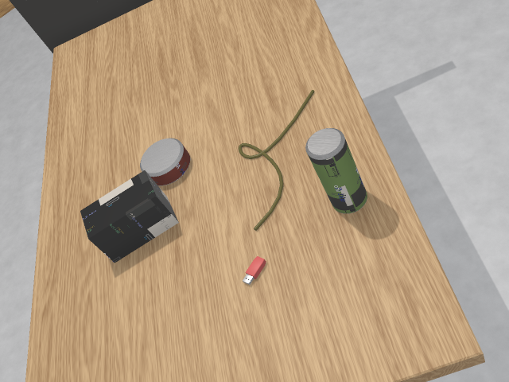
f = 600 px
Compare the depth of the box at (128,216) and the point at (322,152); which is closer to the camera?
Options: the point at (322,152) | the box at (128,216)
-> the point at (322,152)
Compare the depth of the can at (336,170) and the point at (272,36); which is closer to the camera?
Options: the can at (336,170) | the point at (272,36)
-> the can at (336,170)
Compare the depth of the plug at (254,270) and the point at (492,64); which is closer to the camera?
Options: the point at (492,64) | the plug at (254,270)
-> the plug at (254,270)
